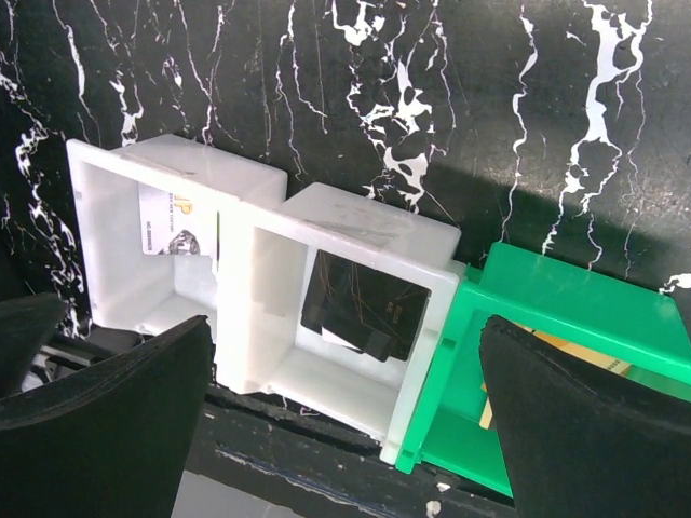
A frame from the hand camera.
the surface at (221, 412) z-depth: 48.0cm
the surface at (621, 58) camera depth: 21.9cm
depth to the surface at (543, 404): 9.9cm
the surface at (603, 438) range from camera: 7.6cm
